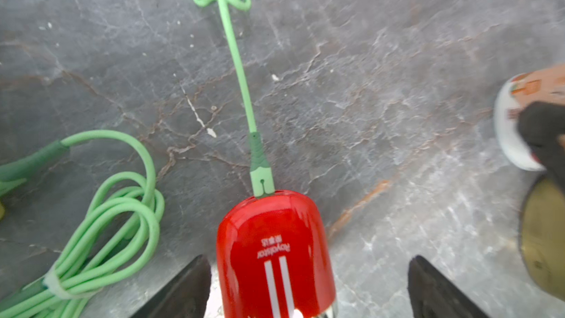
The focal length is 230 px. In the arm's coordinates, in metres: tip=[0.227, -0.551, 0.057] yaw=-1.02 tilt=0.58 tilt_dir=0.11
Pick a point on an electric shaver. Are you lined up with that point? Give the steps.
Electric shaver: at (273, 262)
Spot straight below the gripper: (302, 248)
Gap right in the picture ≈ -0.014 m
Gap up in the picture ≈ -0.004 m
Picture right, in the arm's axes = (cos(yaw), sin(yaw)) = (cos(-1.02), sin(-1.02)) = (0.523, -0.852)
Picture up, in the arm's axes = (-sin(yaw), cos(yaw)) = (0.852, 0.523)
Move = gap right × picture right + gap up × picture up = -0.014 × (0.523, -0.852) + (-0.004) × (0.852, 0.523) = (-0.011, 0.010) m
Target = tip + move = (0.227, -0.551) + (-0.011, 0.010) = (0.216, -0.541) m
Length of the move = √((-0.011)² + 0.010²) = 0.015 m
Lined up (within 0.02 m)? 0.015 < 0.02, so yes
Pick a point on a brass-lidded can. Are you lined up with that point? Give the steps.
Brass-lidded can: at (559, 245)
Spot straight below the gripper: (302, 248)
Gap right in the picture ≈ 0.182 m
Gap up in the picture ≈ -0.020 m
Picture right, in the arm's axes = (cos(yaw), sin(yaw)) = (cos(-1.02), sin(-1.02)) = (0.523, -0.852)
Picture up, in the arm's axes = (-sin(yaw), cos(yaw)) = (0.852, 0.523)
Move = gap right × picture right + gap up × picture up = 0.182 × (0.523, -0.852) + (-0.020) × (0.852, 0.523) = (0.078, -0.166) m
Target = tip + move = (0.227, -0.551) + (0.078, -0.166) = (0.305, -0.717) m
Length of the move = √(0.078² + (-0.166)²) = 0.183 m
Lined up (within 0.02 m)? 0.183 ≥ 0.02, so no
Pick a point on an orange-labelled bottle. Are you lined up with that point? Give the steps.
Orange-labelled bottle: at (559, 92)
Spot straight below the gripper: (302, 248)
Gap right in the picture ≈ 0.163 m
Gap up in the picture ≈ 0.076 m
Picture right, in the arm's axes = (cos(yaw), sin(yaw)) = (cos(-1.02), sin(-1.02)) = (0.523, -0.852)
Picture up, in the arm's axes = (-sin(yaw), cos(yaw)) = (0.852, 0.523)
Move = gap right × picture right + gap up × picture up = 0.163 × (0.523, -0.852) + 0.076 × (0.852, 0.523) = (0.150, -0.099) m
Target = tip + move = (0.227, -0.551) + (0.150, -0.099) = (0.377, -0.650) m
Length of the move = √(0.150² + (-0.099)²) = 0.180 m
Lined up (within 0.02 m)? 0.180 ≥ 0.02, so no
